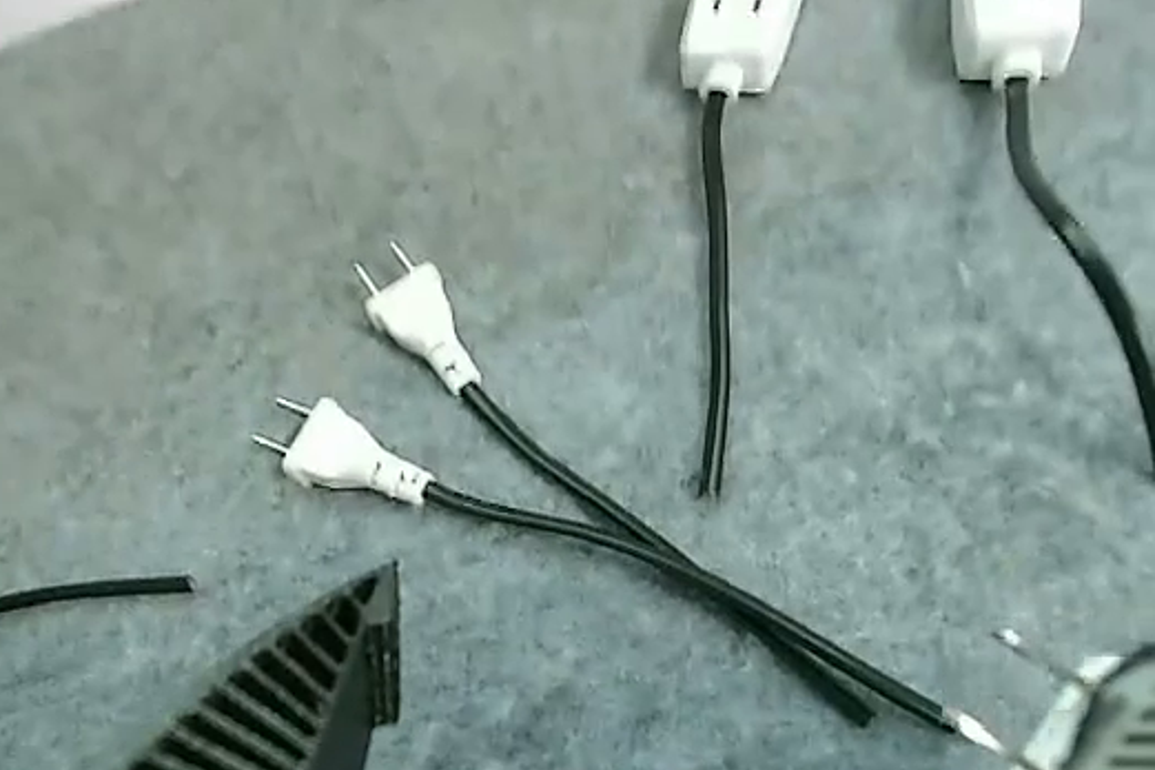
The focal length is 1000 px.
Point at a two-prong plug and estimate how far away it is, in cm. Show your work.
Location: (329, 453)
Endpoints: (324, 486), (365, 431)
Size in pixels = √((365 - 324)² + (486 - 431)²) = 69 px
Real size ≈ 1.8 cm
Distance from the camera = focal length × real size / size in pixels = 1000 × 1.8 / 69 = 26.1 cm
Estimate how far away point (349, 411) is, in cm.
28.3
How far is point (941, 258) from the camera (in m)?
0.260
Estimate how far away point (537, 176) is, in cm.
31.0
